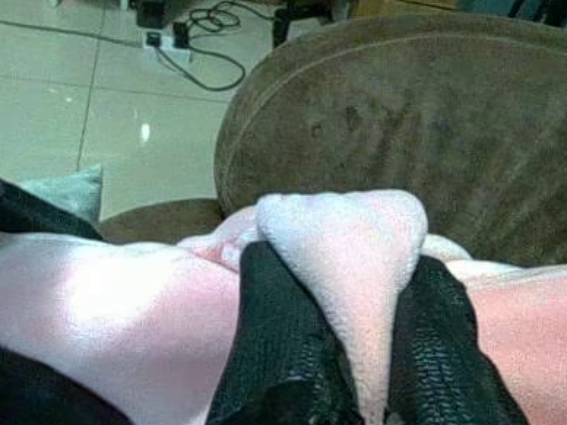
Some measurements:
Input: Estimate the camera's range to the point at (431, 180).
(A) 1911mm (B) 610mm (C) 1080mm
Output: B
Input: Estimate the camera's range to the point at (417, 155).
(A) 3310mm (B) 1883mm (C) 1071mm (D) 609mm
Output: D
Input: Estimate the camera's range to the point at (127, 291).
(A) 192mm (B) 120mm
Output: B
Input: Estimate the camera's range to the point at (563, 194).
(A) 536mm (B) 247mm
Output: A
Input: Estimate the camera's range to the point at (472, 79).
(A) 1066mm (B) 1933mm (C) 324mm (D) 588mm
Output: D
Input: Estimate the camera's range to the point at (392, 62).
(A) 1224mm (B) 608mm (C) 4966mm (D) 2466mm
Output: B
